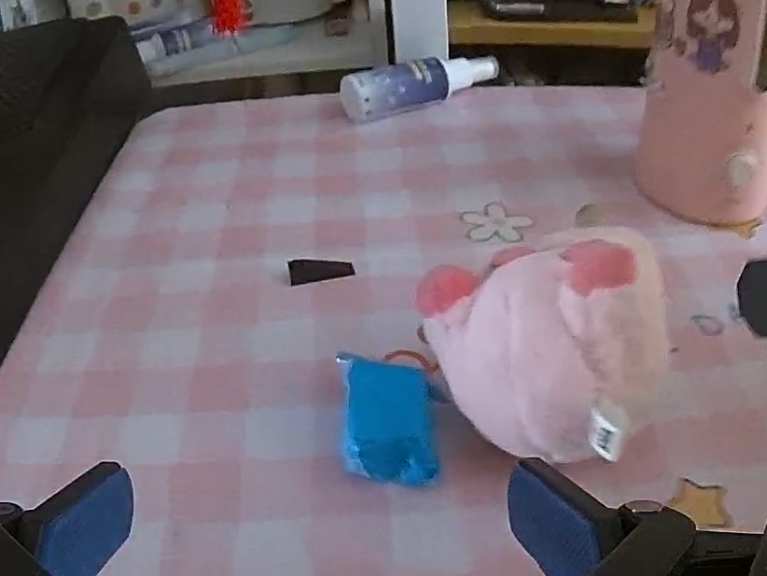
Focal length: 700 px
**Question:** Once the image is turned upside down by a half-turn rotation, is the blue packet at x=386, y=428 on the right or left of the pink plush pig?
**Answer:** Right.

**Question:** If the arm on the image's right takes whichever of the two is further right, which does it take, the pink plush pig or the blue packet at x=386, y=428?
**Answer:** The pink plush pig.

